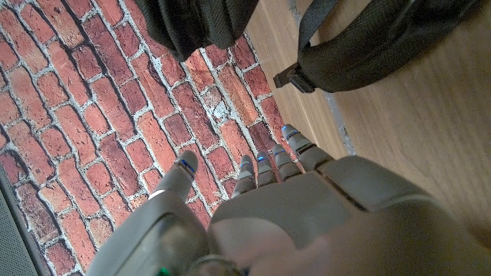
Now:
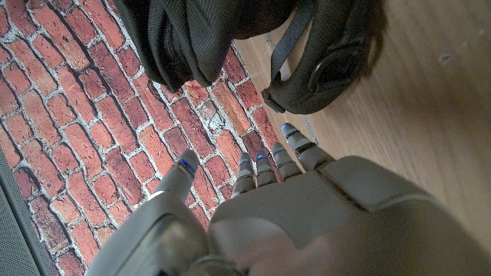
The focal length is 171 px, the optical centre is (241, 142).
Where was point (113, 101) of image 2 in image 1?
[110, 83]
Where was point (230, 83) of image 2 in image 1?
[238, 68]
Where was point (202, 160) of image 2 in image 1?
[204, 151]
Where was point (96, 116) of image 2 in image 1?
[90, 99]
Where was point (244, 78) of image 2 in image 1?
[253, 64]
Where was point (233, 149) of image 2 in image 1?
[238, 141]
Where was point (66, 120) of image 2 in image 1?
[57, 101]
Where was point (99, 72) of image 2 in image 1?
[94, 50]
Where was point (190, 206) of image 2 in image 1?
[190, 200]
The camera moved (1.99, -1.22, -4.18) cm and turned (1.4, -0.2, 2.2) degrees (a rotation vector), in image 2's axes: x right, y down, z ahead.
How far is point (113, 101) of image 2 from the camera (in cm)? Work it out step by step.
Match in image 1: (110, 83)
Lens distortion: small
With the camera's turn undone = (110, 83) rotated by (-1.4, 0.2, -2.2) degrees = (110, 93)
Disparity in y = 93 - 101 = -8 px, too small to triangulate
Estimated depth ≈ 55.4 cm
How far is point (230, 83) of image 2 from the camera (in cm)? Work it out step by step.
Match in image 1: (238, 68)
Lens distortion: small, but non-square pixels can throw off triangulation
Estimated depth ≈ 55.4 cm
